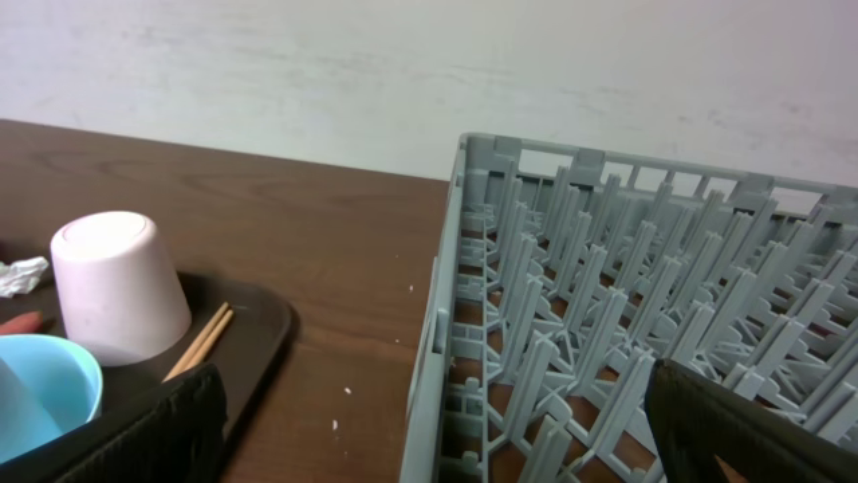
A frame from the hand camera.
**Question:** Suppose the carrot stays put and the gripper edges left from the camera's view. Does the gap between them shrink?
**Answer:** yes

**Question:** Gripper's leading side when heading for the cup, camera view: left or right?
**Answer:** left

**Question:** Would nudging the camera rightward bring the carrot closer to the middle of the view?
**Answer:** no

